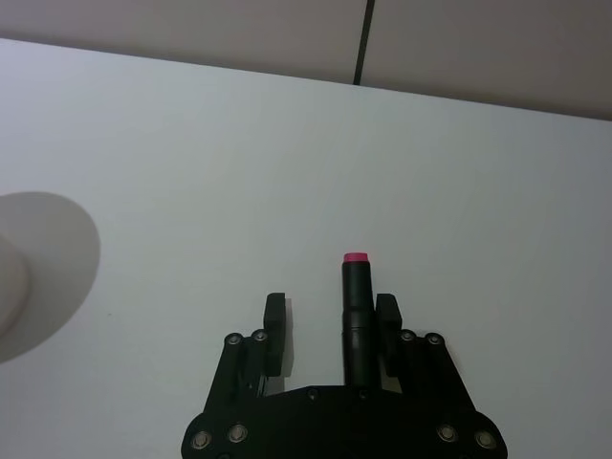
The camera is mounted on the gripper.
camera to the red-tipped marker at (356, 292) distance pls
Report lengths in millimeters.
163 millimeters.
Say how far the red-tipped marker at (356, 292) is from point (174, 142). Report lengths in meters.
0.139 meters.
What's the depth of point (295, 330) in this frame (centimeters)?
17.2 centimeters.
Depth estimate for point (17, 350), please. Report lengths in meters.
0.164 meters.
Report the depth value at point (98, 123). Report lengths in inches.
8.9 inches.
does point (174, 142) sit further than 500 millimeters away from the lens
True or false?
False.
